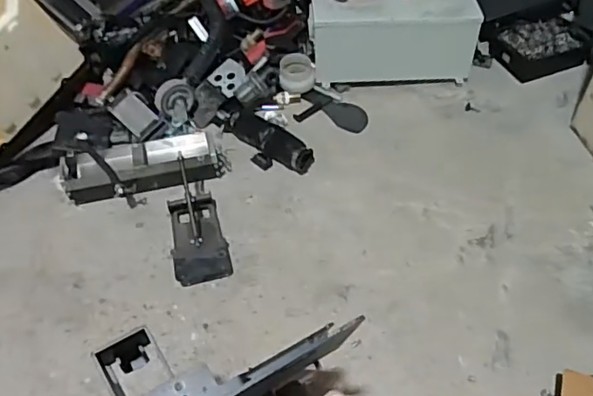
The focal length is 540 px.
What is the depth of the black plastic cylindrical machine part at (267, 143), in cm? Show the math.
Opposite edges: (230, 120), (314, 161)
True size ≈ 22.6 cm
Apparent size = √((314 − 230)² + (161 − 120)²) = 93 px
Distance = focal length × true size / apparent size = 540 × 22.6 / 93 = 131.2 cm
